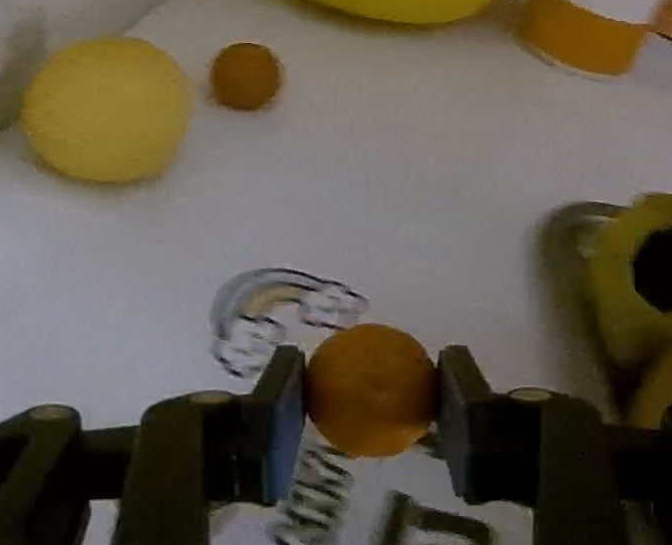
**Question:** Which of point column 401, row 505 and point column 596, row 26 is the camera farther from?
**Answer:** Between point column 401, row 505 and point column 596, row 26, the object deeper in the scene is point column 596, row 26.

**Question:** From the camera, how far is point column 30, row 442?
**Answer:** Along the camera's viewing axis, point column 30, row 442 is 9.1 cm out.

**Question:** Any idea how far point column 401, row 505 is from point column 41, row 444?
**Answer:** The distance separating point column 401, row 505 and point column 41, row 444 is roughly 13.6 cm.

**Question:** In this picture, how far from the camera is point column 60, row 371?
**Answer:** Point column 60, row 371 appears at a camera distance of 21.2 cm.

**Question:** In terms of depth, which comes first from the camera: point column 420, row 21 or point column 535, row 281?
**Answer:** Of point column 420, row 21 and point column 535, row 281, nearest the camera position is point column 535, row 281.

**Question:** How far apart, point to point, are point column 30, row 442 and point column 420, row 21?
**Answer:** Measured point to point, point column 30, row 442 and point column 420, row 21 are 37.8 cm apart.

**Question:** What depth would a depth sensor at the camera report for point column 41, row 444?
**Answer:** Looking through the camera, point column 41, row 444 is about 9.0 cm away.

